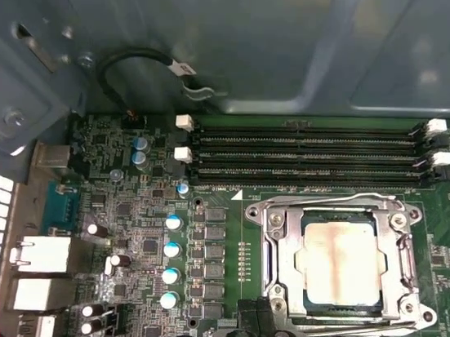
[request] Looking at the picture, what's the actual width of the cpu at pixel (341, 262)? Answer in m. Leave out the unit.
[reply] 0.047
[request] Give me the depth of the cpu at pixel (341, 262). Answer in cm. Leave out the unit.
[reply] 17.4
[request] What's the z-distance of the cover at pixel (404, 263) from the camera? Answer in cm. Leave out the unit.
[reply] 17.7
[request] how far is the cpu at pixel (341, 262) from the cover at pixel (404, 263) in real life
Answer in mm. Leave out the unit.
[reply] 36
